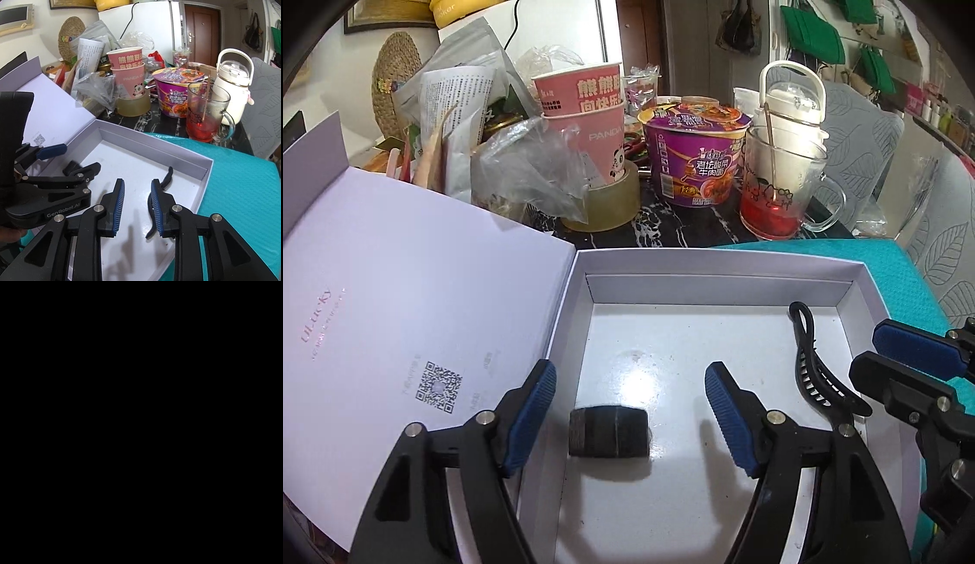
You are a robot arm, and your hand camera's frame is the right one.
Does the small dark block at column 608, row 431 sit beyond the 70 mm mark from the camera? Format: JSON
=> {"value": true}
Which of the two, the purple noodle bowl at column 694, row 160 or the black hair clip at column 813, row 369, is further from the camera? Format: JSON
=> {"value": "purple noodle bowl"}
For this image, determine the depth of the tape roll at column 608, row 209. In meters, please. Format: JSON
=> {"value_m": 0.273}
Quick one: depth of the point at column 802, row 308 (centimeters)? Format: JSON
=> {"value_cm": 16.9}
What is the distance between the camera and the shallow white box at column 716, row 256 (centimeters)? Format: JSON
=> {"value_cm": 16.3}
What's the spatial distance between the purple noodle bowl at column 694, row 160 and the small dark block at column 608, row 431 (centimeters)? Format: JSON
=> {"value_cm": 25.8}
